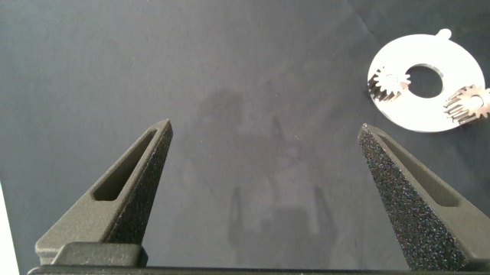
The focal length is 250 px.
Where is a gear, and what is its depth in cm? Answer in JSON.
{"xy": [388, 84], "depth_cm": 30.4}
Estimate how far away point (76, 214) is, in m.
0.071
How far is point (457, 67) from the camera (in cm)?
32.6
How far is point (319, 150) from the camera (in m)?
0.325
